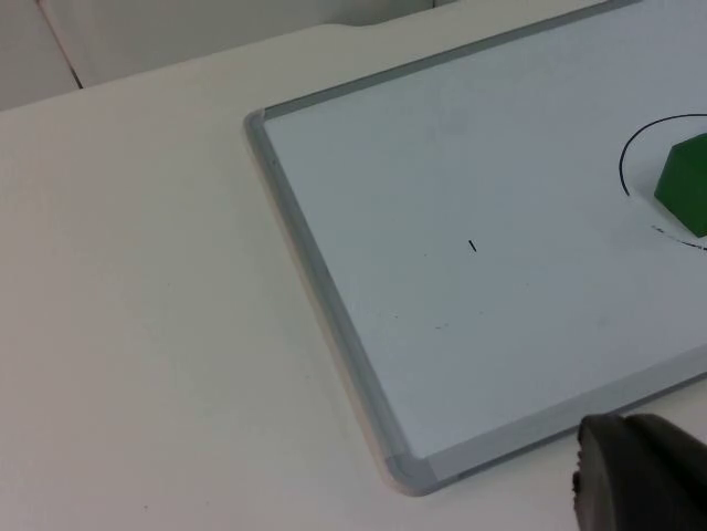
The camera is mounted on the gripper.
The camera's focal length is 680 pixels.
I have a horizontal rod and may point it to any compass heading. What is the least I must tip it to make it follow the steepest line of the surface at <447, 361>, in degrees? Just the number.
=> 1
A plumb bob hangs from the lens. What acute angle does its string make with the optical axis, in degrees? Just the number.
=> 41
